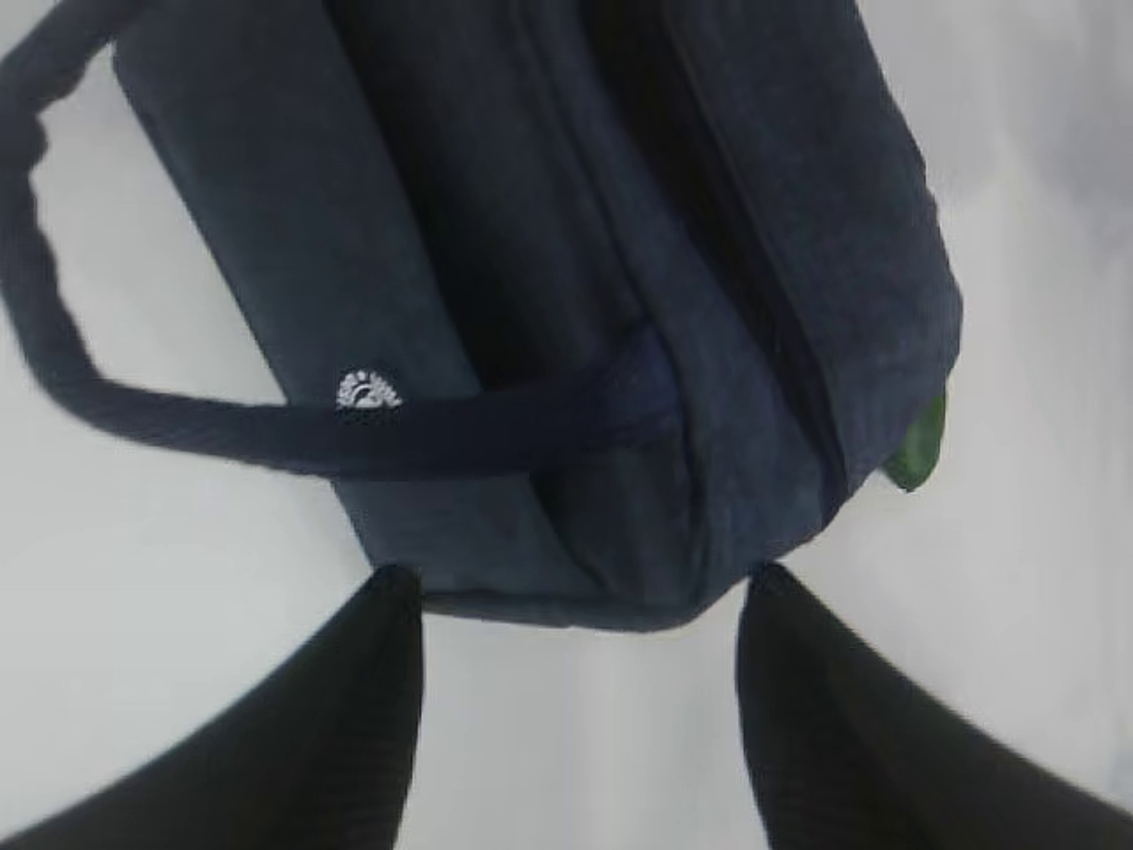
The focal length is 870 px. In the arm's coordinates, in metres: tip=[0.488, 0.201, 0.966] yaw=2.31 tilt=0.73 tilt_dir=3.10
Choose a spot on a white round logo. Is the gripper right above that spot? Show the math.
White round logo: at (363, 390)
Going straight down, the gripper lands at: (241, 559)
Offset right in the image ≈ 0.014 m
Offset up in the image ≈ 0.052 m
Image right, in the arm's axes = (cos(yaw), sin(yaw)) = (cos(2.31), sin(2.31)) = (-0.674, 0.739)
Image up, in the arm's axes = (-sin(yaw), cos(yaw)) = (-0.739, -0.674)
Move = offset right * image right + offset up * image up = 0.014 * (-0.674, 0.739) + 0.052 * (-0.739, -0.674) = (-0.048, -0.025) m
New position = tip + move = (0.488, 0.201) + (-0.048, -0.025) = (0.440, 0.176) m
Distance to move = sqrt((-0.048)^2 + (-0.025)^2) = 0.054 m
Lined up (within 0.02 m)? 0.054 >= 0.02, so no
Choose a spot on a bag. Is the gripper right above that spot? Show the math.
Bag: at (599, 261)
Going straight down, the gripper lands at: (241, 559)
Offset right in the image ≈ 0.020 m
Offset up in the image ≈ 0.065 m
Image right, in the arm's axes = (cos(yaw), sin(yaw)) = (cos(2.31), sin(2.31)) = (-0.674, 0.739)
Image up, in the arm's axes = (-sin(yaw), cos(yaw)) = (-0.739, -0.674)
Move = offset right * image right + offset up * image up = 0.020 * (-0.674, 0.739) + 0.065 * (-0.739, -0.674) = (-0.062, -0.029) m
New position = tip + move = (0.488, 0.201) + (-0.062, -0.029) = (0.426, 0.172) m
Distance to move = sqrt((-0.062)^2 + (-0.029)^2) = 0.068 m
Lined up (within 0.02 m)? 0.068 >= 0.02, so no
